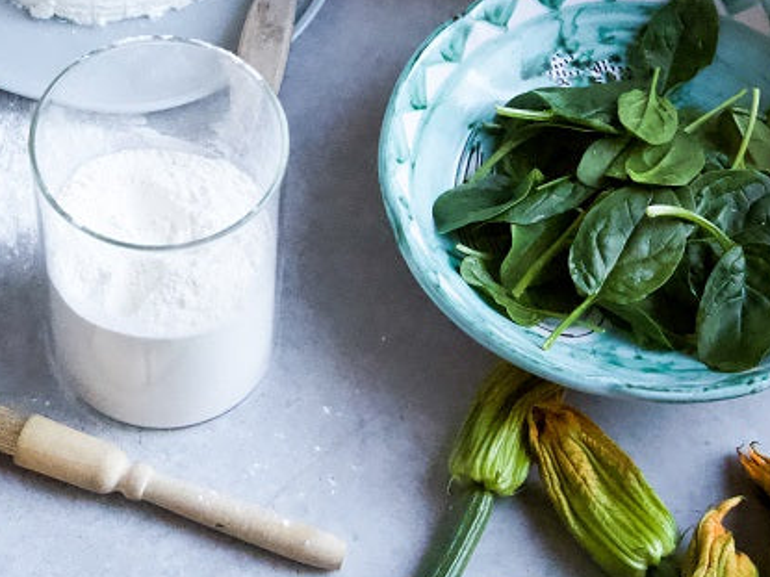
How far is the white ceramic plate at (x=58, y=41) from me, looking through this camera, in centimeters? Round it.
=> 123cm.
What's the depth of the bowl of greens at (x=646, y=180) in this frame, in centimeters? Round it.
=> 113cm.
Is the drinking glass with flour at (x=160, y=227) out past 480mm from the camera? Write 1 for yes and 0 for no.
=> 1
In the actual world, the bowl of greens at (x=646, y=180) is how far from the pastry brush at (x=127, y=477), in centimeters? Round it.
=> 24cm.
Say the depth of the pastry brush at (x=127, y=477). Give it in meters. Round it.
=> 1.12m.
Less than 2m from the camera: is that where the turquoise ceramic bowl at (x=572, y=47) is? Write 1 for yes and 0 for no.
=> 1
